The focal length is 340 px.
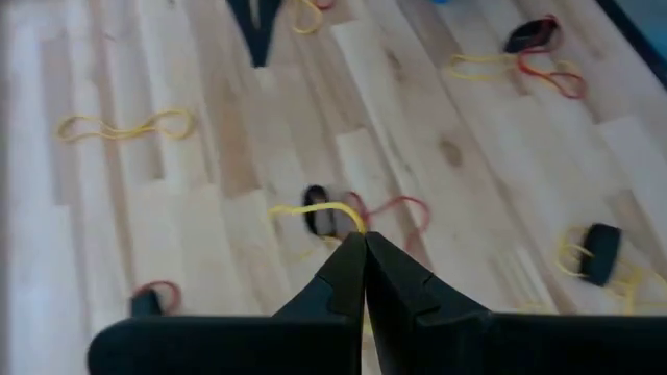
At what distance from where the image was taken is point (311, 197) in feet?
1.061

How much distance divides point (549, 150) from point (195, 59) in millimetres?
404

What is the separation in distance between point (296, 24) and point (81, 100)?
0.862ft

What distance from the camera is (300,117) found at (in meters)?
0.366

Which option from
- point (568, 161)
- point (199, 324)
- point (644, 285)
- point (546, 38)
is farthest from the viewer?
point (546, 38)

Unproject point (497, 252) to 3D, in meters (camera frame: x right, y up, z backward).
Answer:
(0.150, -0.057, -0.312)

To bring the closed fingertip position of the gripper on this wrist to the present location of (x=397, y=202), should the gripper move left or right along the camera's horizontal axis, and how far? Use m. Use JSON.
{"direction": "right", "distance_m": 0.050}

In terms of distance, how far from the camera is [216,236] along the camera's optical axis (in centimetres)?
32.5

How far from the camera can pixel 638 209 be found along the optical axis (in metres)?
0.321

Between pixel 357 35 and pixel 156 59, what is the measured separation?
240 millimetres

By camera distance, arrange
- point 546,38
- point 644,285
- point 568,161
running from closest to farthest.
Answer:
point 644,285 → point 568,161 → point 546,38

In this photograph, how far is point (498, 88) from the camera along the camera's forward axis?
370 millimetres

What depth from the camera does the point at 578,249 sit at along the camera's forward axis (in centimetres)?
30.6

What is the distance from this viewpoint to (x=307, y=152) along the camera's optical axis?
352 millimetres

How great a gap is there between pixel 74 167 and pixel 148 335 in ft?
1.348

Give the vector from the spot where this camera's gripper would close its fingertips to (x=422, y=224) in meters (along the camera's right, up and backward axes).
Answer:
(0.073, -0.013, -0.214)

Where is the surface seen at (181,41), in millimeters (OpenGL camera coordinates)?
(-186, 181, -405)

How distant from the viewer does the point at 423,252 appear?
31.4cm

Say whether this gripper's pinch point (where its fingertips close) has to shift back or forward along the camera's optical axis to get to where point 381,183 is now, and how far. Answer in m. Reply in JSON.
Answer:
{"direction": "forward", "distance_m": 0.228}

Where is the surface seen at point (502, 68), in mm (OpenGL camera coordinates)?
(189, 138, -378)

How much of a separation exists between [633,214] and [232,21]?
48.1 cm

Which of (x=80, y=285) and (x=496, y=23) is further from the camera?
(x=496, y=23)

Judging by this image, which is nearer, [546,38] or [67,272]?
[67,272]

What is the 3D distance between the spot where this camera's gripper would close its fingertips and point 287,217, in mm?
227

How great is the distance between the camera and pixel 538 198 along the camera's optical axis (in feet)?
1.076

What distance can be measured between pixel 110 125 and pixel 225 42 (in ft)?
0.528

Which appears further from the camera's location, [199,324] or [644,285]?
[644,285]
